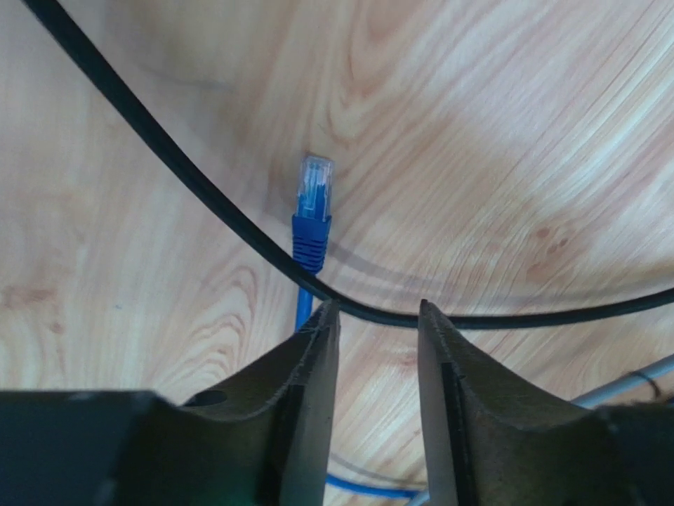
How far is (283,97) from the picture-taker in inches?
5.95

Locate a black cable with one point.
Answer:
[189,180]

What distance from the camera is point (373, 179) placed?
0.552ft

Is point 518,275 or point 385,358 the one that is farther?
point 385,358

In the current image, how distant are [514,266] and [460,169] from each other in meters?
0.056

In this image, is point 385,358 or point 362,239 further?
point 385,358

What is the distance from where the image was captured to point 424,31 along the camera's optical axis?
13.6 cm

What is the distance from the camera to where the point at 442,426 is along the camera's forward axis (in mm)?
87

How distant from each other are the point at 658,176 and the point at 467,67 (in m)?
0.089

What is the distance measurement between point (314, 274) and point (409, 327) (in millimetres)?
54

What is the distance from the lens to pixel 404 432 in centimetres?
27.3

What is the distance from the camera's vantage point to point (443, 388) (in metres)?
0.087

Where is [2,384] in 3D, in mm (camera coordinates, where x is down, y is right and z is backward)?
(67, -170, -248)

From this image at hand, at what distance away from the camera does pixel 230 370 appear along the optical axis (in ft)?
0.780

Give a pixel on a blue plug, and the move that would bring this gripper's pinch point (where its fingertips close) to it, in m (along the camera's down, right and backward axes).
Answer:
(314,200), offset (-0.040, -0.022, -0.021)

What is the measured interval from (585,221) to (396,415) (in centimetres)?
15.3

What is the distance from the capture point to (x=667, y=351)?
0.225 metres

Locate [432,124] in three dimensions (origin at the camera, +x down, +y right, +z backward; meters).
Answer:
(-0.044, 0.033, -0.155)

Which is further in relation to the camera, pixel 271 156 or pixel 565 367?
pixel 565 367
